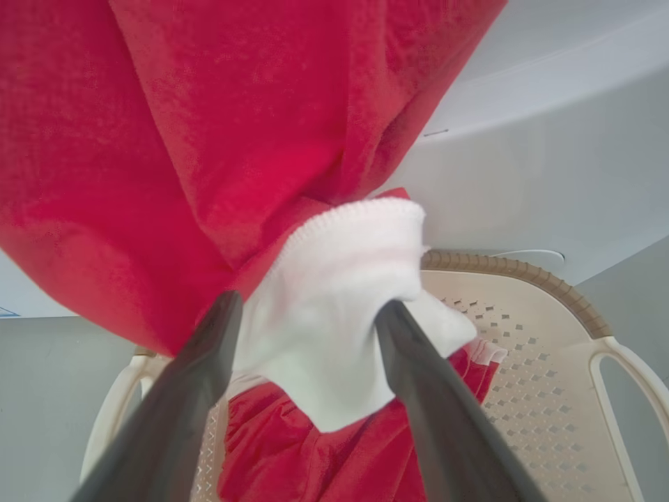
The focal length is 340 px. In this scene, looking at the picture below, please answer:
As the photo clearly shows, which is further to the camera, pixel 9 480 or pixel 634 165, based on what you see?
pixel 9 480

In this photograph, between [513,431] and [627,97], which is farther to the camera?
[513,431]

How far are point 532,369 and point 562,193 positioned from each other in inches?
4.65

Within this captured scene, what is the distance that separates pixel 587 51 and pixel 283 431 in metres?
0.311

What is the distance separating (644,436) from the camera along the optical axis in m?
0.382

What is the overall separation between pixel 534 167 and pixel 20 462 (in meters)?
0.469

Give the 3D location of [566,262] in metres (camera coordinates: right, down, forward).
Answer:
(0.192, 0.010, 0.295)

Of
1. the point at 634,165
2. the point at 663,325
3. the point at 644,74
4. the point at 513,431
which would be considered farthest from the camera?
the point at 663,325

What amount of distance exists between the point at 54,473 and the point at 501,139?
43.5cm

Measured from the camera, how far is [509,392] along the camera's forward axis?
0.834ft

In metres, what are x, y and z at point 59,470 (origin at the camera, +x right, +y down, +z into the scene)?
(-0.250, 0.202, 0.284)

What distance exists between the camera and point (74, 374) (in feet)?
1.063

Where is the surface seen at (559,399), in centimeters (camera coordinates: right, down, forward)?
(14.2, 9.4, 22.5)

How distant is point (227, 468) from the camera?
0.271 m

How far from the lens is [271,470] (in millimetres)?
267

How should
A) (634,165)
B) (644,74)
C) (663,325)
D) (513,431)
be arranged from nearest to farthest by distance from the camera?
(644,74) < (634,165) < (513,431) < (663,325)

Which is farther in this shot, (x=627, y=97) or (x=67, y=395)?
(x=67, y=395)

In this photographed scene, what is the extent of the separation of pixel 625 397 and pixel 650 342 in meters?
0.096

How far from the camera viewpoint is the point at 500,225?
0.763ft

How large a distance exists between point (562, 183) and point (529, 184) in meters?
0.020

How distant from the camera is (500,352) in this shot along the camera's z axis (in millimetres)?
250

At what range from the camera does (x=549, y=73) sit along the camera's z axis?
144 millimetres

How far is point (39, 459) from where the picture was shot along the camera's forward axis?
285 millimetres
